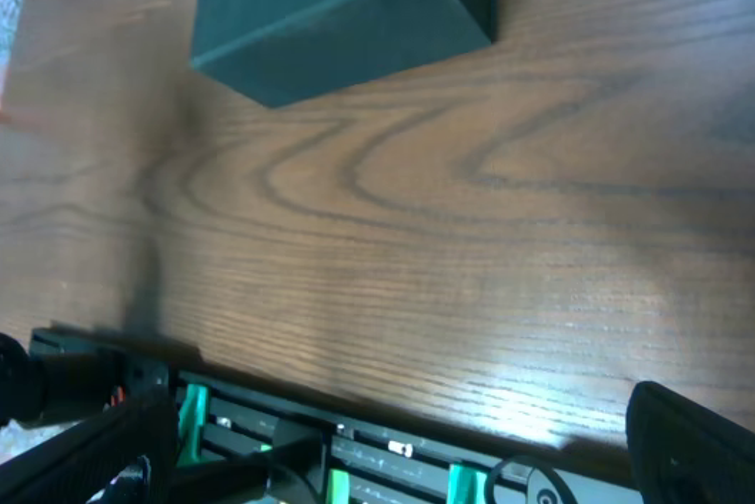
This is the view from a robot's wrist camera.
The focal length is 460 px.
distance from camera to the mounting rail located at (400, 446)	271 millimeters
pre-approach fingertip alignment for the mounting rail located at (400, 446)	Right: 2 millimeters / down: 145 millimeters
